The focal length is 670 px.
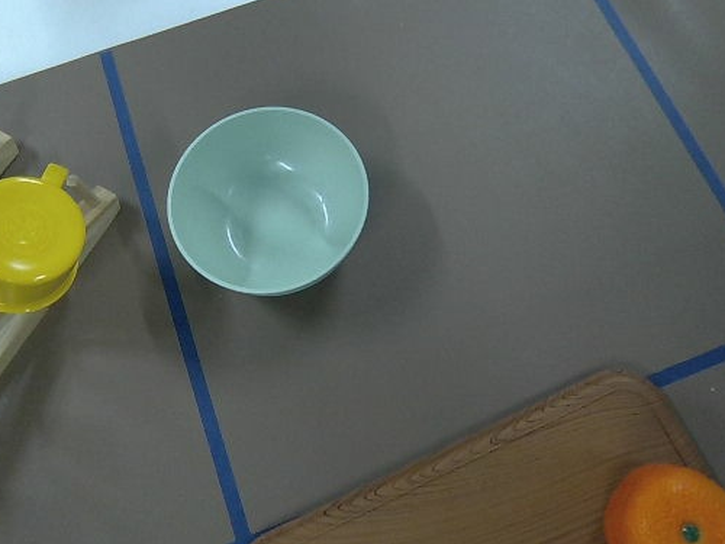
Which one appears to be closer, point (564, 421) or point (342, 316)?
point (564, 421)

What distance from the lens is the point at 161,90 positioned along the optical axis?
54.6cm

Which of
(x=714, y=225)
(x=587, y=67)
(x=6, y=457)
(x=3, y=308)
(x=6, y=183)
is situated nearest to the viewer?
(x=6, y=183)

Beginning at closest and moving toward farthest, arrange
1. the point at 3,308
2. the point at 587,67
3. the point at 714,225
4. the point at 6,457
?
the point at 3,308 < the point at 6,457 < the point at 714,225 < the point at 587,67

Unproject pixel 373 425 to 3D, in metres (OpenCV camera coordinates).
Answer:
(0.007, 0.103, 0.456)

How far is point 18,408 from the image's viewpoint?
467 mm

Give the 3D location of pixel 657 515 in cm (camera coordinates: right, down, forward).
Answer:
(16.1, 13.3, 37.6)

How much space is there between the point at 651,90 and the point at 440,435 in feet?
1.037

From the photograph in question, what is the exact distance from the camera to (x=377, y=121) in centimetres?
53.0

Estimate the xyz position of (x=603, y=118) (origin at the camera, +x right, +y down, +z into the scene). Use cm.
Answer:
(18.7, -11.9, 52.3)

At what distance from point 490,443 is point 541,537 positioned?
0.062 meters

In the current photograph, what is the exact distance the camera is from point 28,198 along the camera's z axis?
0.400m

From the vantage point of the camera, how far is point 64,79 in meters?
0.554

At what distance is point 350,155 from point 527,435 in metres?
0.219

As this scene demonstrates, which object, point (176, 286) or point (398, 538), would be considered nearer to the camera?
point (398, 538)

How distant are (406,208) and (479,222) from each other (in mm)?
55

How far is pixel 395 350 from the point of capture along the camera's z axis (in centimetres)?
47.2

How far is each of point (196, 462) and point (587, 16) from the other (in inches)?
18.14

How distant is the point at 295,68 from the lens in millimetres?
548

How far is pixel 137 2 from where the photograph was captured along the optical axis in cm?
61.1

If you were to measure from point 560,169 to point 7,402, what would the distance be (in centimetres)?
43.3

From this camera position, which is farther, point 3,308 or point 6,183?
point 3,308

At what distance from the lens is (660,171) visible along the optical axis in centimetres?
50.7
